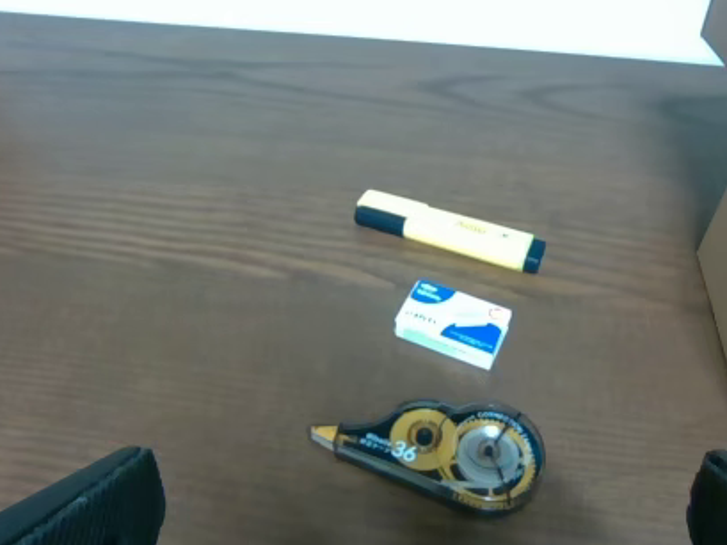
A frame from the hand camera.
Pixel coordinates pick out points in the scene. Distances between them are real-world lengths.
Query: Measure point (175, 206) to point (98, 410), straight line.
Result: roughly 6.0 in
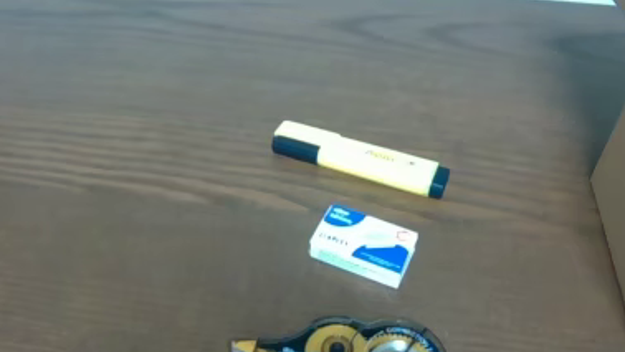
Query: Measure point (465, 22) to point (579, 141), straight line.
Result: roughly 7.7 in
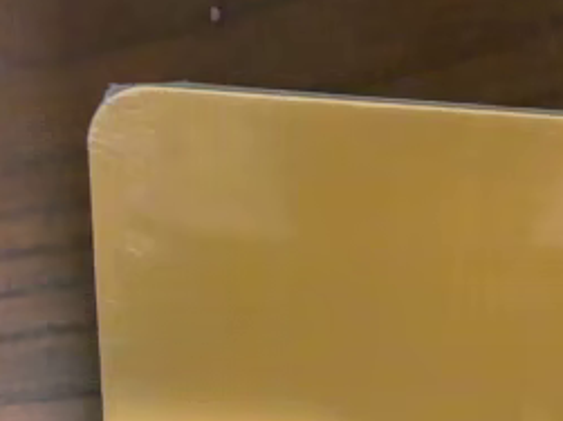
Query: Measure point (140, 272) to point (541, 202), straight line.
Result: roughly 1.7 in
